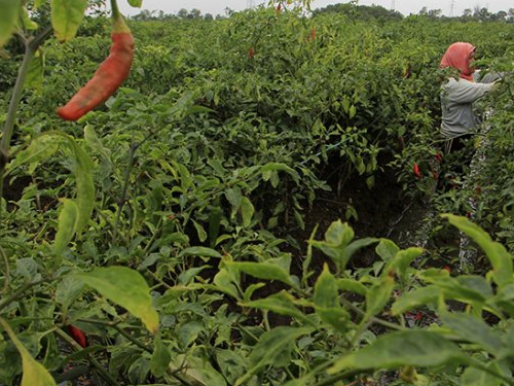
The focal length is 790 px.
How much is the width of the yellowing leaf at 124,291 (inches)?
approximately 1.2 inches
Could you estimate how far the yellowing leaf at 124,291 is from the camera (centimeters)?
approximately 61.1 centimeters
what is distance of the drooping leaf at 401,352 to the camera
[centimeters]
approximately 51.4 centimeters
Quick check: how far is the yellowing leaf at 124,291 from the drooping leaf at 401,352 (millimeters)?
approximately 220 millimeters
